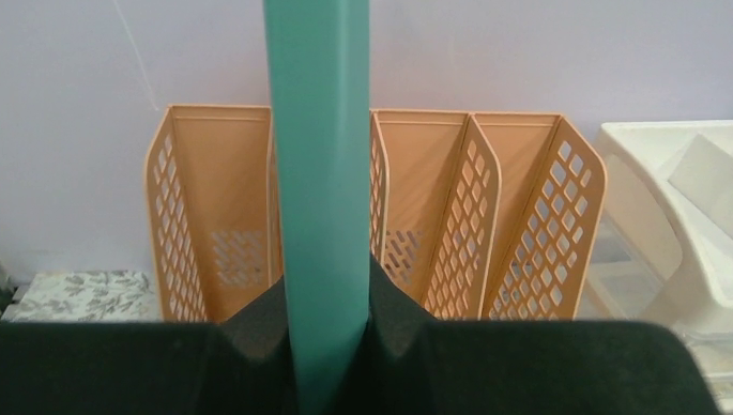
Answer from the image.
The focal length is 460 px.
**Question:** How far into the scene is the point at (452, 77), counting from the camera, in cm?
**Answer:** 43.6 centimetres

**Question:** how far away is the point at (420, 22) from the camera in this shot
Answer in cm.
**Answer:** 39.6 centimetres

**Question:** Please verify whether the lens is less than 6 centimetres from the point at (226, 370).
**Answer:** yes

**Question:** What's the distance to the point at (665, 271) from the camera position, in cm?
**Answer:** 34.2 centimetres

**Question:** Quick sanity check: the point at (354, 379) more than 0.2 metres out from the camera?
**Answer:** no

